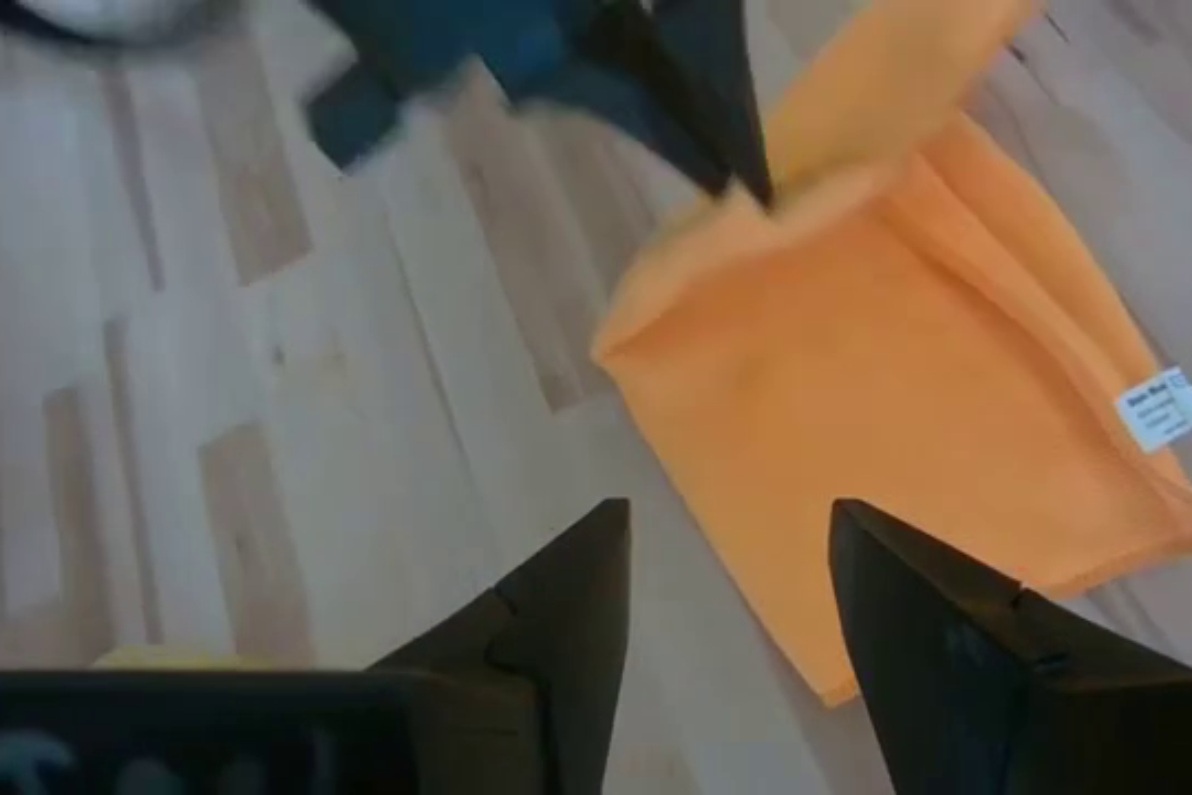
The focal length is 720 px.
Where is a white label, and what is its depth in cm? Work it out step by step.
Position in the image: (1157, 407)
Endpoints: (1146, 382), (1177, 438)
Apparent span = √((1177 − 1146)² + (438 − 382)²) = 64 px
True span ≈ 2.2 cm
Depth = focal length × true span / apparent span = 720 × 2.2 / 64 = 24.8 cm
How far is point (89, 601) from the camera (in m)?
0.346
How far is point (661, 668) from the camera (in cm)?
27.9
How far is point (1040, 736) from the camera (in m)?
0.056
